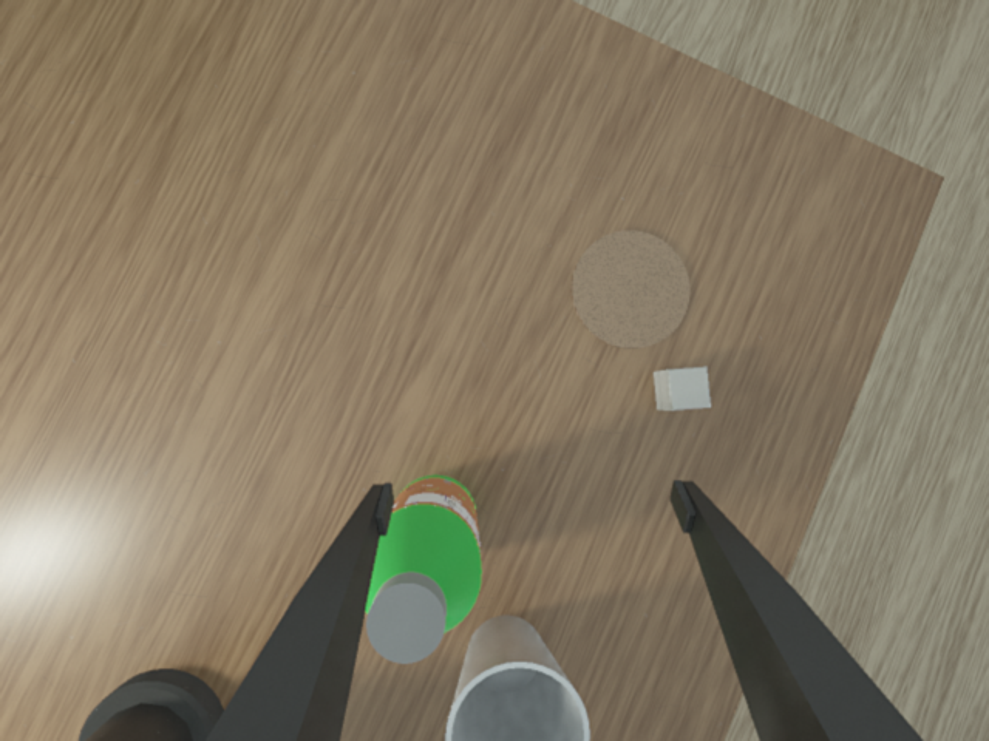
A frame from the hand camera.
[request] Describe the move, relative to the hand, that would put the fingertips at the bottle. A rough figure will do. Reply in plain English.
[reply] From the current fingertip position, the bottle is reached by moving 42 mm left, 73 mm down and 35 mm forward.
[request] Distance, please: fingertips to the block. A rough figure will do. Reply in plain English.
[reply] Right now, the block is 244 mm from the gripper tips.
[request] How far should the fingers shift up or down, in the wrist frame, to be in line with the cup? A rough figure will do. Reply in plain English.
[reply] To line the gripper up with the cup in its own frame, it must move 276 mm down.
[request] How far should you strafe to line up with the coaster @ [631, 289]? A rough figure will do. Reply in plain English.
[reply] The TCP must translate sideways to align with the coaster, by 92 mm right.
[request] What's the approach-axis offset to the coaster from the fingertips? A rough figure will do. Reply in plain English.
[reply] The coaster lies ahead of the gripper tips, along the gripper axis, by 255 mm.
